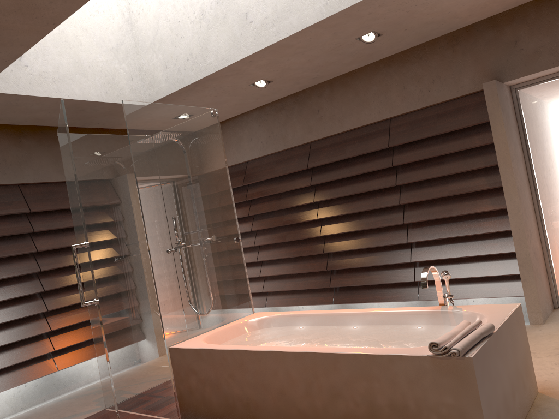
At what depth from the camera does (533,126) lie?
4241mm

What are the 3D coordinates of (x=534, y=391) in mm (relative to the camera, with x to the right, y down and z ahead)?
(1378, 988, 2620)

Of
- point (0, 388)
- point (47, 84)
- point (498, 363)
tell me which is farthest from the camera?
point (0, 388)

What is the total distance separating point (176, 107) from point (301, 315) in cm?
181

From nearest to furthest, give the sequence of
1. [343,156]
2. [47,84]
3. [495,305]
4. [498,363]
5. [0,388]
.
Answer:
[498,363] < [495,305] < [47,84] < [0,388] < [343,156]

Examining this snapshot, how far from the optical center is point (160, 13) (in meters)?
4.33

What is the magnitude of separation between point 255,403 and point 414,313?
3.61ft

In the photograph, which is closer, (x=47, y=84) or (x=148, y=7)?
(x=47, y=84)

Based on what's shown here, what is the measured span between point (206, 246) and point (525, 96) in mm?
3060

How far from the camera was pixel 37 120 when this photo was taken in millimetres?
4417

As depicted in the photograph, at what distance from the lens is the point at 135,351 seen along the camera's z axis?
4043 millimetres

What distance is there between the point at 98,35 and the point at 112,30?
17 centimetres

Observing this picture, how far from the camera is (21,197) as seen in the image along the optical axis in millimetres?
4601

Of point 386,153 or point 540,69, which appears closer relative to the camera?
point 540,69

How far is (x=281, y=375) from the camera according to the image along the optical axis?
8.66 feet

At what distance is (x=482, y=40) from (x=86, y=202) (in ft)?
11.8

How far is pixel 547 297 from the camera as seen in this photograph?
413 cm

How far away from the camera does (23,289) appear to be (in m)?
4.42

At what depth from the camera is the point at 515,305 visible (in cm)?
267

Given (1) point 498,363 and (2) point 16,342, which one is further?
(2) point 16,342

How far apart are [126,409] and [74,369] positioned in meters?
1.45

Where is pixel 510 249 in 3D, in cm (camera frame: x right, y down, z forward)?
(197, 34, 413)

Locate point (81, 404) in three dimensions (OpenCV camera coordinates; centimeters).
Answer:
(-164, 162, 402)
